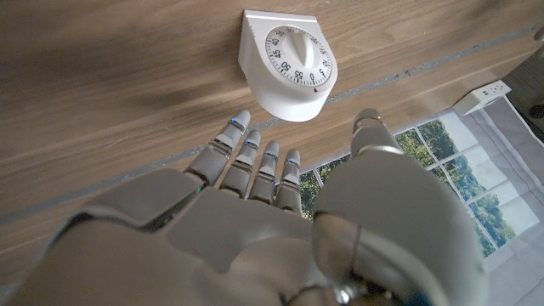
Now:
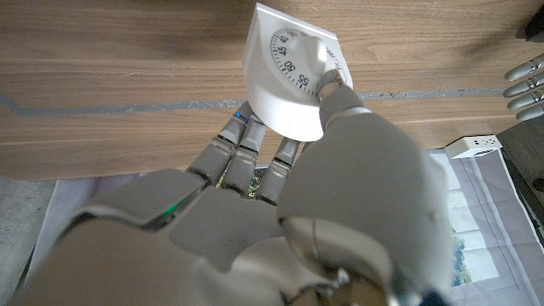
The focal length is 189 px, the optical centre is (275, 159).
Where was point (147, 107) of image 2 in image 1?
[145, 169]
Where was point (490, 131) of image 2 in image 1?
[495, 77]
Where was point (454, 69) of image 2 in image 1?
[471, 26]
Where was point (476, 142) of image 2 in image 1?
[485, 92]
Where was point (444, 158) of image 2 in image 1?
[453, 117]
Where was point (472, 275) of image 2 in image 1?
[514, 229]
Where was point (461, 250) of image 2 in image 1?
[497, 206]
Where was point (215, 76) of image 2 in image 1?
[218, 113]
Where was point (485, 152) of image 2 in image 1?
[494, 100]
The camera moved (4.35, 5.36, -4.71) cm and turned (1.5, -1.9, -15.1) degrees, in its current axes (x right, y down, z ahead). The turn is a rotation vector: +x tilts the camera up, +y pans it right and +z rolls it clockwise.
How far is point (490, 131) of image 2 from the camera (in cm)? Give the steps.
In image 1: (495, 77)
Lens distortion: small, but non-square pixels can throw off triangulation
Estimated depth ≈ 63.6 cm
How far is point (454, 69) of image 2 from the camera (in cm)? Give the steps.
In image 1: (471, 26)
Lens distortion: small, but non-square pixels can throw off triangulation
Estimated depth ≈ 36.2 cm
